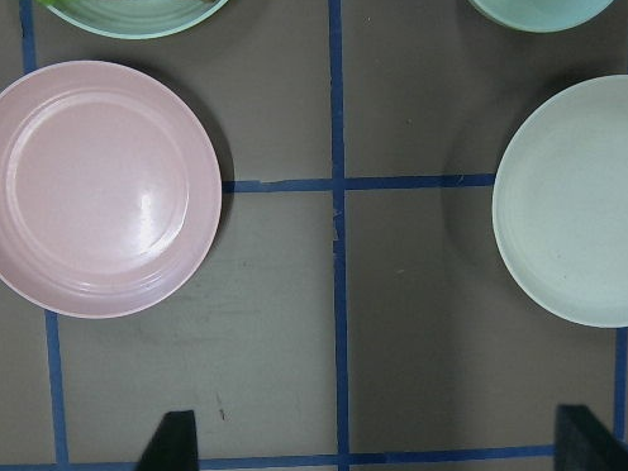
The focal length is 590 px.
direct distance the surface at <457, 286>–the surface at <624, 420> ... 193 mm
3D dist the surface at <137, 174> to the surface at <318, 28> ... 187 mm
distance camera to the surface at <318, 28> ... 463 mm
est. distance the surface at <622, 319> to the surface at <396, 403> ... 199 mm
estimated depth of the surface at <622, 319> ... 480 mm
